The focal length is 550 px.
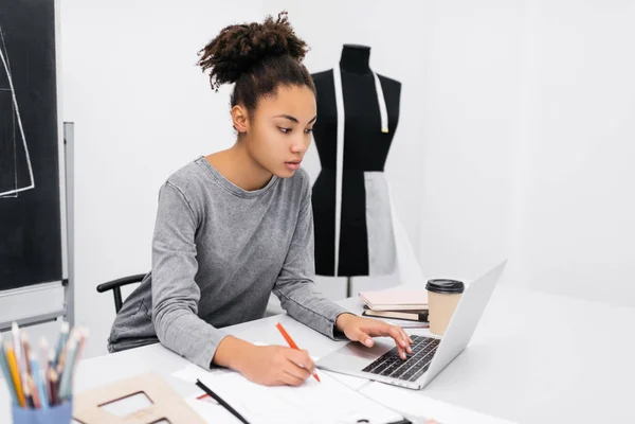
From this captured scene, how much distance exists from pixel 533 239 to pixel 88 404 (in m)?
2.00

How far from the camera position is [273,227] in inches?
51.1

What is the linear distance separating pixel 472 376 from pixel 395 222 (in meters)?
1.17

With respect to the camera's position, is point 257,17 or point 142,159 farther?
point 257,17

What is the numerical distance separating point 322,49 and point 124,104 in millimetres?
1062

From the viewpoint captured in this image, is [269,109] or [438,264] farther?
[438,264]

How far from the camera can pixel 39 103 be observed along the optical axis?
73.7 inches

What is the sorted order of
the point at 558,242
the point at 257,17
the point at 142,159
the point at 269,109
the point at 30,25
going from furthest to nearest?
1. the point at 257,17
2. the point at 142,159
3. the point at 558,242
4. the point at 30,25
5. the point at 269,109

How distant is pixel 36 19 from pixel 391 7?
1.55m

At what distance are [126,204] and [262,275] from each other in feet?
5.16

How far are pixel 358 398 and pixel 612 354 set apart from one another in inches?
23.4

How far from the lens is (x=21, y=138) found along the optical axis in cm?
183

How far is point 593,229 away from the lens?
7.09 ft

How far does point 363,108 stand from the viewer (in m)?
2.05

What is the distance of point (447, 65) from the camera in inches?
98.5

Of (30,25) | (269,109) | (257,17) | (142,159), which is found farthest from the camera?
(257,17)

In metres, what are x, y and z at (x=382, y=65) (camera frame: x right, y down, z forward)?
(0.32, -0.71, 2.68)

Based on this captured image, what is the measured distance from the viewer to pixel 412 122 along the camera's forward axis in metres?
2.64

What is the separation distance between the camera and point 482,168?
2.44 m

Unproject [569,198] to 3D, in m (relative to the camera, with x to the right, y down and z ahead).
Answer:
(1.01, -0.05, 2.21)

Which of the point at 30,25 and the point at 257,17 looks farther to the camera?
the point at 257,17

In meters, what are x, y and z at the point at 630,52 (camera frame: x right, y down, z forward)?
(1.15, -0.59, 2.04)

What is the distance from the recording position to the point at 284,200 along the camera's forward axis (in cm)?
133
